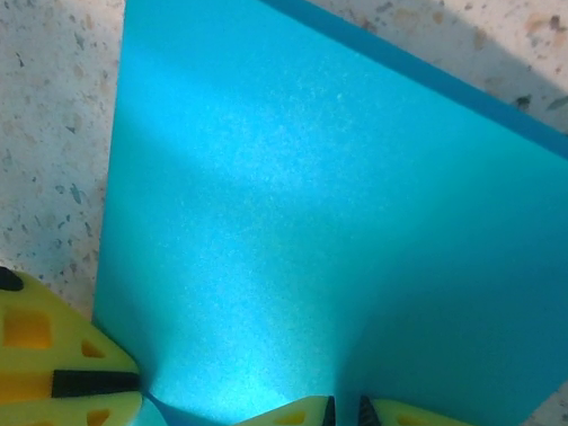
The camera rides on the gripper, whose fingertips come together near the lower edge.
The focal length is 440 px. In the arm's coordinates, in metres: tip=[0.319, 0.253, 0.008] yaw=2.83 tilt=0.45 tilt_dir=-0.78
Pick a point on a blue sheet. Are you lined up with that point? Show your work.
Blue sheet: at (334, 221)
Where the gripper would land: (350, 417)
Offset right in the image ≈ -0.002 m
Offset up in the image ≈ 0.042 m
Image right, in the arm's axes = (cos(yaw), sin(yaw)) = (cos(2.83), sin(2.83)) = (-0.952, 0.307)
Image up, in the arm's axes = (-sin(yaw), cos(yaw)) = (-0.307, -0.952)
Move = offset right · image right + offset up · image up = -0.002 · (-0.952, 0.307) + 0.042 · (-0.307, -0.952) = (-0.011, -0.041) m
New position = tip + move = (0.319, 0.253) + (-0.011, -0.041) = (0.308, 0.212) m
Distance to move = √((-0.011)² + (-0.041)²) = 0.042 m
Lined up (within 0.02 m)? 0.042 ≥ 0.02, so no
